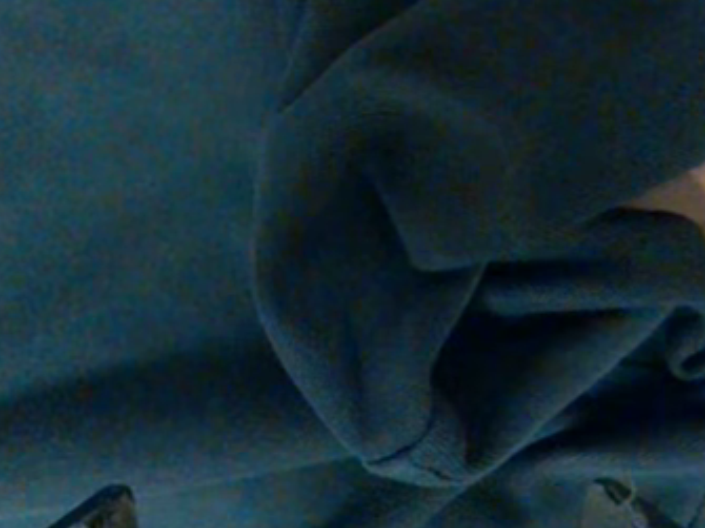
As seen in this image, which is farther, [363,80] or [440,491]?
[440,491]

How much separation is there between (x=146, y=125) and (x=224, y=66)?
0.024 meters

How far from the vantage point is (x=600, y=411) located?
6.25 inches

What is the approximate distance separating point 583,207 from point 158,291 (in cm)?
10.3

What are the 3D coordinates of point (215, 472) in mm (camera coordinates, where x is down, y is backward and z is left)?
(52, -167, 34)

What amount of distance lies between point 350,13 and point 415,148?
3.2 cm

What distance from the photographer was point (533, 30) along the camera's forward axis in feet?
0.476

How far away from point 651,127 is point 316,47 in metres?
0.073

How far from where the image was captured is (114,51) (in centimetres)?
16.3

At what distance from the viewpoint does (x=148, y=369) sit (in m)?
0.171

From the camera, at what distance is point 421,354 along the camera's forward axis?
0.145 metres

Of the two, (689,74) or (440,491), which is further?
(440,491)

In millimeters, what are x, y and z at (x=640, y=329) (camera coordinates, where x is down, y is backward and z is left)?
(14, -145, -62)

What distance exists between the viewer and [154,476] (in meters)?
0.169

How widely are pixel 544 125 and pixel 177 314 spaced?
98 millimetres

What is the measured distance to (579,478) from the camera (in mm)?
160

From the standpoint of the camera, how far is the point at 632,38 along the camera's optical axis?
144 millimetres

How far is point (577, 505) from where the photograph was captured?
16.5 centimetres

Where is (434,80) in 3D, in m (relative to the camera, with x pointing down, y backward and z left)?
(-0.038, -0.144, -0.017)

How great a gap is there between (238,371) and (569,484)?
3.37 inches
